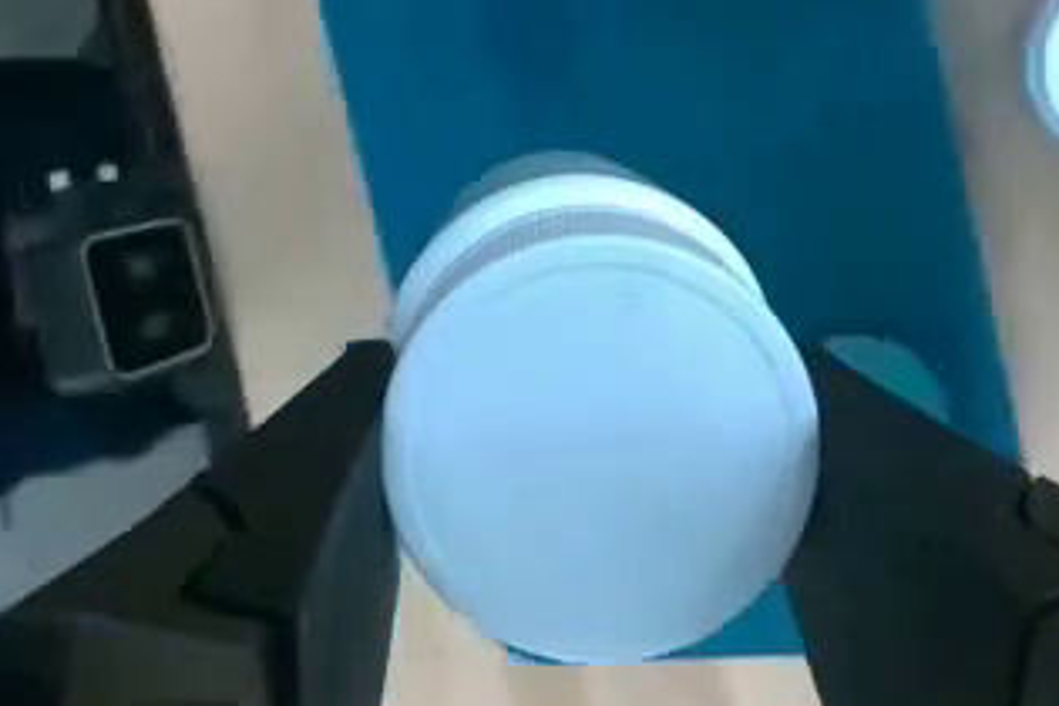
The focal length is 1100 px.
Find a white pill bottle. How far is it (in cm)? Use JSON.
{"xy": [603, 408], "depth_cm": 8.7}
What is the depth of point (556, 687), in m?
0.326
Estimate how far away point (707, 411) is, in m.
0.087
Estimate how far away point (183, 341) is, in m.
0.335
